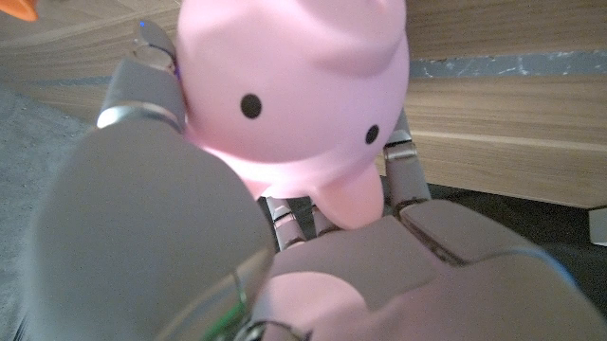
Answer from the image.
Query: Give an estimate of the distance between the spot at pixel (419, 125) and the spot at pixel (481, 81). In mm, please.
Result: Close to 57 mm.
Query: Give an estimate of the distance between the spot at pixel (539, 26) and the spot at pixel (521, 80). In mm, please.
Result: Close to 34 mm.
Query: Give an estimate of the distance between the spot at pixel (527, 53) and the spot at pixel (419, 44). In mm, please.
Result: Close to 56 mm.
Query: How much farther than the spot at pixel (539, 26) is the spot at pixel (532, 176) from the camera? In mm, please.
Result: Roughly 110 mm farther from the camera.
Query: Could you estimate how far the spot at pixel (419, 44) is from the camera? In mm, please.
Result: It's roughly 129 mm from the lens.
